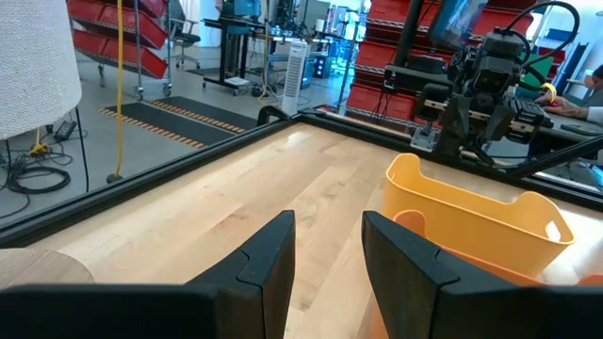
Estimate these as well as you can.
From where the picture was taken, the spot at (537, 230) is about 38.9 centimeters away.
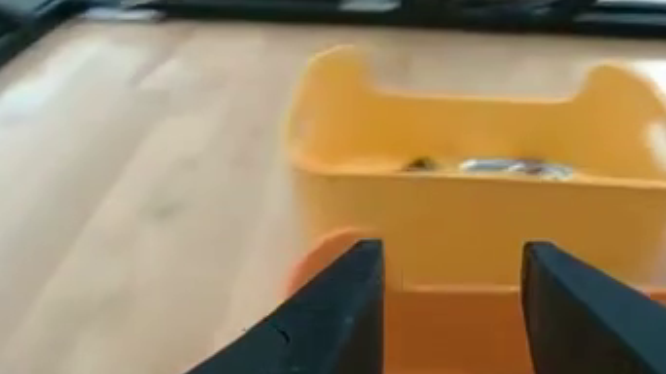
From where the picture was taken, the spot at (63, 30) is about 63.4 centimeters away.
